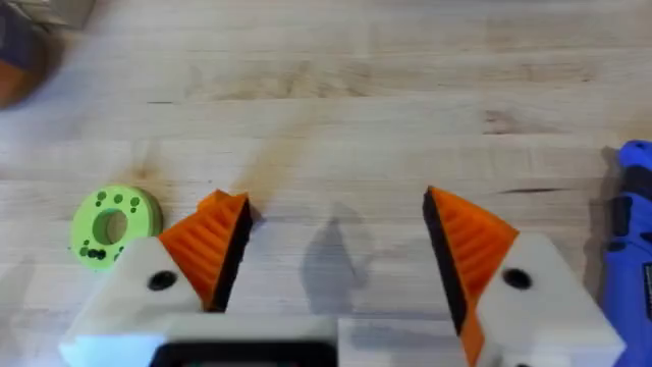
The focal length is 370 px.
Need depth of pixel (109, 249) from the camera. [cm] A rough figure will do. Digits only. 37
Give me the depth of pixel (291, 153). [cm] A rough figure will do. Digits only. 40
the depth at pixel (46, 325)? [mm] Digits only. 382
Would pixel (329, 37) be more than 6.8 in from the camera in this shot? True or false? true
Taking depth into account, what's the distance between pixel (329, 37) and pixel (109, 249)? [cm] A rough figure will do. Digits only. 32
